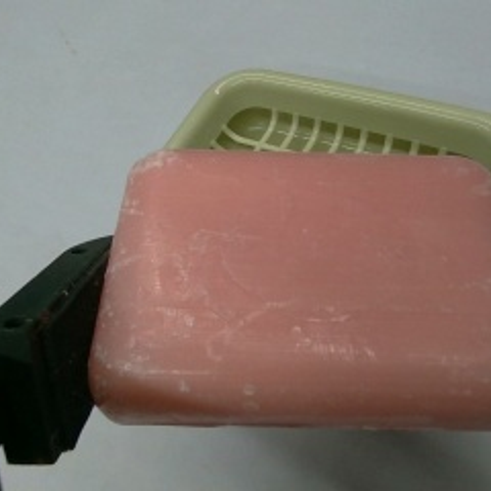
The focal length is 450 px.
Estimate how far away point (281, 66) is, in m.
0.23
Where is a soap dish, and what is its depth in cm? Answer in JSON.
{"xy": [271, 111], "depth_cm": 18.2}
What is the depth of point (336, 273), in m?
0.07
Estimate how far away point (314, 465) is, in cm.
13.6
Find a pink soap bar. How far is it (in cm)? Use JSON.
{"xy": [316, 299], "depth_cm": 6.9}
